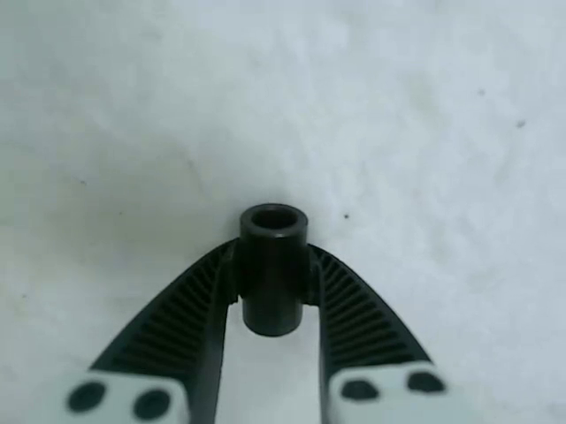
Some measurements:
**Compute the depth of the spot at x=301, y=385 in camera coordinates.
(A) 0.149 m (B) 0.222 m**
(A) 0.149 m

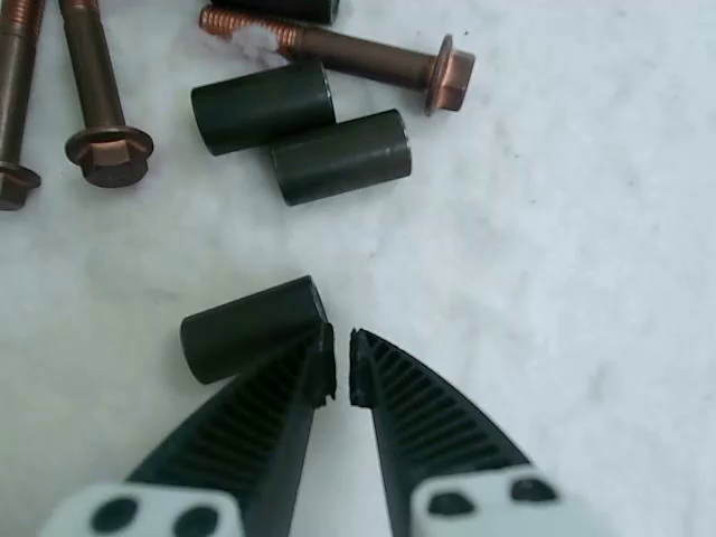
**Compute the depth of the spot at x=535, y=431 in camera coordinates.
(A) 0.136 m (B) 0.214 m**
(A) 0.136 m

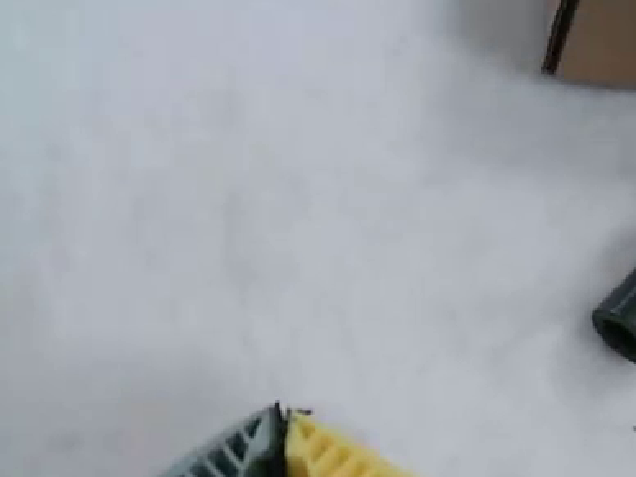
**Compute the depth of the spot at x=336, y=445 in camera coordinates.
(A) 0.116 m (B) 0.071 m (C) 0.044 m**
(A) 0.116 m

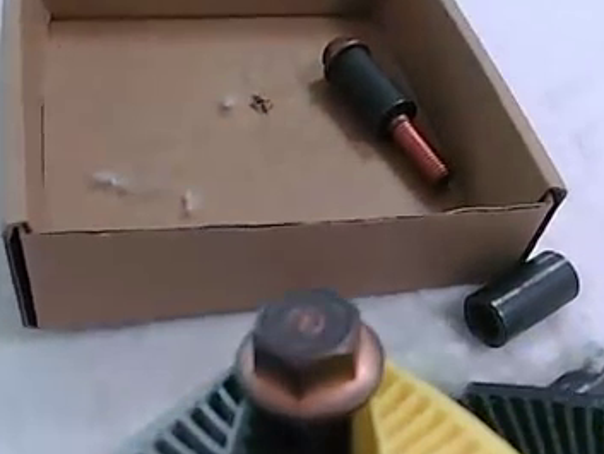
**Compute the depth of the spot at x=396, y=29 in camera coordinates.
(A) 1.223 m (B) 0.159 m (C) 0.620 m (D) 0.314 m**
(D) 0.314 m

